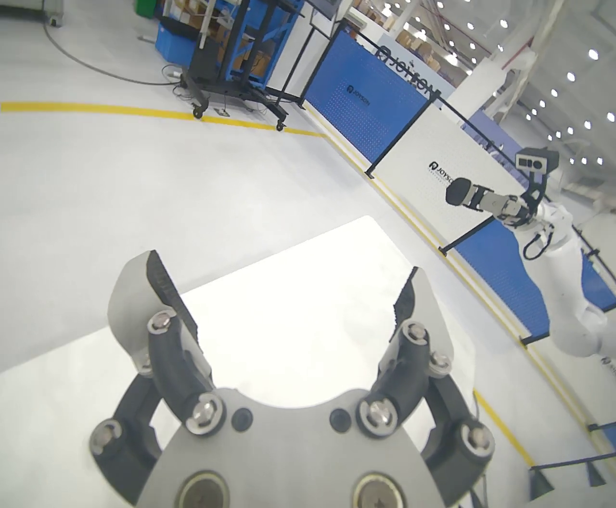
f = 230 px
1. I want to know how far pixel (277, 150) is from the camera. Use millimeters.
2175 millimeters
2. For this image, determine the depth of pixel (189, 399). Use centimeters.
6 centimeters
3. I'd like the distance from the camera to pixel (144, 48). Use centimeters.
206 centimeters
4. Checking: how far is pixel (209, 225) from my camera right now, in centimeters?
124 centimeters
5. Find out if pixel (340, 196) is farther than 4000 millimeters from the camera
nope
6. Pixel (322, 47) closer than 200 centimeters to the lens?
nope
